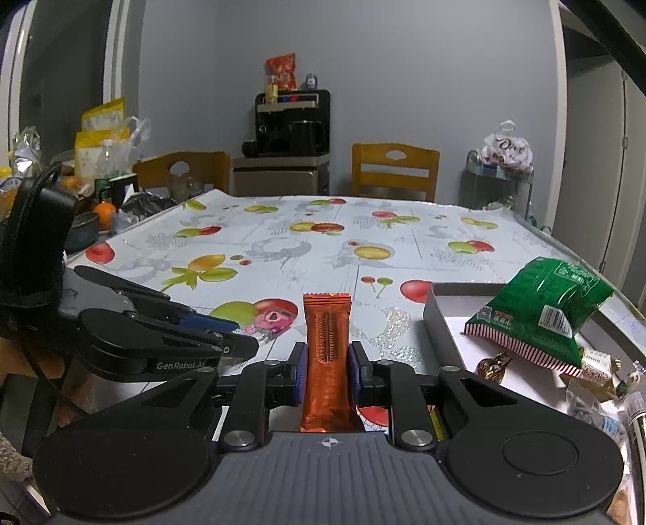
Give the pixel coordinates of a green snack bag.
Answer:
(541, 311)

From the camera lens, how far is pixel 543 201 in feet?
4.602

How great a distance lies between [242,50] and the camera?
1.338m

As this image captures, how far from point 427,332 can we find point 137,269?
413 millimetres

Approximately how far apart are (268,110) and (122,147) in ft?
2.852

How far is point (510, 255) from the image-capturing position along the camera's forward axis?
0.450 m

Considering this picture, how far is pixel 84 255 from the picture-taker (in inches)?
14.55

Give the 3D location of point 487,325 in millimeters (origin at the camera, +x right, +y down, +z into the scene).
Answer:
(140, 43, 239)

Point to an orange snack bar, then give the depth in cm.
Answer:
(326,343), 13.9 cm

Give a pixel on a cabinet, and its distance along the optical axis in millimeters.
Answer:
(292,123), 1346 millimeters

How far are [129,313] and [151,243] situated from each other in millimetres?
406

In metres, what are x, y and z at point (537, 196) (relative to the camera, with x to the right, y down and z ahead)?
(1.205, -0.466, 1.400)

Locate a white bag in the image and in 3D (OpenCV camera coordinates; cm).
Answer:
[504,152], at (81.1, -58.3, 114.5)

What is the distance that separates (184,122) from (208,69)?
402 millimetres

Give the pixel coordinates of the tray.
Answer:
[438,319]

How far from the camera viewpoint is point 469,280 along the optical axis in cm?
36.9

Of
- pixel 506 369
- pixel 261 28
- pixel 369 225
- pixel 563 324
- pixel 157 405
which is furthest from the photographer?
pixel 261 28

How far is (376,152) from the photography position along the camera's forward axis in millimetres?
1371

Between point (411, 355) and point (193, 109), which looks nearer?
point (411, 355)

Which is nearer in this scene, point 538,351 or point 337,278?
point 538,351

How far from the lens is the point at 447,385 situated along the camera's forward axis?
0.079 metres

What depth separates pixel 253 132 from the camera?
1.540m
